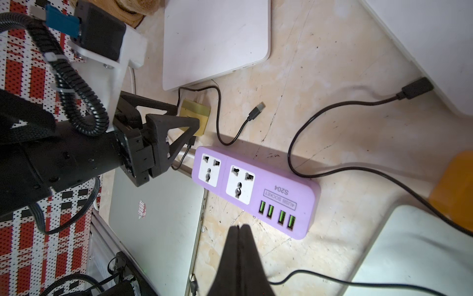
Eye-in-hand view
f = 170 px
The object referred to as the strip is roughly 14.8 centimetres long.
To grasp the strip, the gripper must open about 7.5 centimetres.
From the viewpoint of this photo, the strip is 17.8 centimetres away.
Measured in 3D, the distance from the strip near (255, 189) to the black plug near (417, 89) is 15.5 centimetres.
